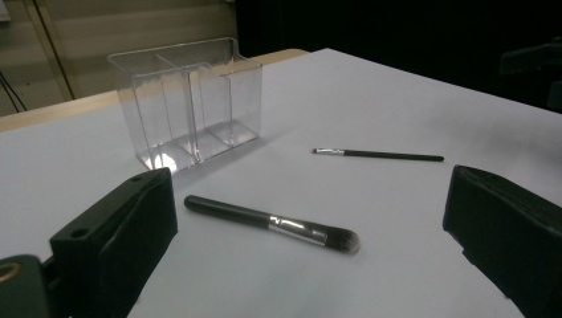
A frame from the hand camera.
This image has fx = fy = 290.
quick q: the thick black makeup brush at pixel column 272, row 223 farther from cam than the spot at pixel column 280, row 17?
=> no
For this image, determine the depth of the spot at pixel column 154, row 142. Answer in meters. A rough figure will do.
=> 0.25 m
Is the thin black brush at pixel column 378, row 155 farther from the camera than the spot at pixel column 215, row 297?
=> yes
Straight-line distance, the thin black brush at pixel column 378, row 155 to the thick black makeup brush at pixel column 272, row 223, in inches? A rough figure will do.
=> 6 in
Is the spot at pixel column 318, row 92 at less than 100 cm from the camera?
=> yes
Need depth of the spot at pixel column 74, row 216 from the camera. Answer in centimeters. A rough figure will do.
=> 23 cm
